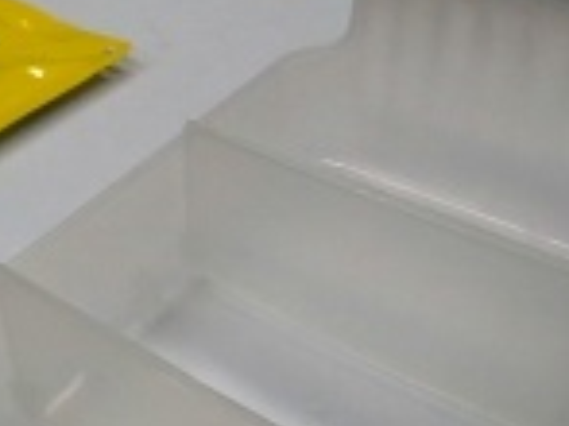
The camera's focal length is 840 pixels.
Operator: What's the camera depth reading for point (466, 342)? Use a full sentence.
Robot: Measured from the camera, point (466, 342) is 0.237 m away.
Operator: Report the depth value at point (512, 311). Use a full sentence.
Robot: The image puts point (512, 311) at a depth of 0.224 m.
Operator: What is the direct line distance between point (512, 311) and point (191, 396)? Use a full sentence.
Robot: Point (512, 311) and point (191, 396) are 0.090 m apart.
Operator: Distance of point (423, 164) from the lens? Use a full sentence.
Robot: Judging by eye, point (423, 164) is 0.317 m from the camera.
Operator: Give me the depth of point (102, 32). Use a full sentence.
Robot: Point (102, 32) is at a depth of 0.423 m.
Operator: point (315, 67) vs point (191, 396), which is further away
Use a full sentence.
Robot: When point (315, 67) and point (191, 396) are compared by camera distance, the farther is point (315, 67).
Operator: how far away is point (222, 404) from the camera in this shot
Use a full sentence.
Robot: The distance between the lens and point (222, 404) is 0.177 m.
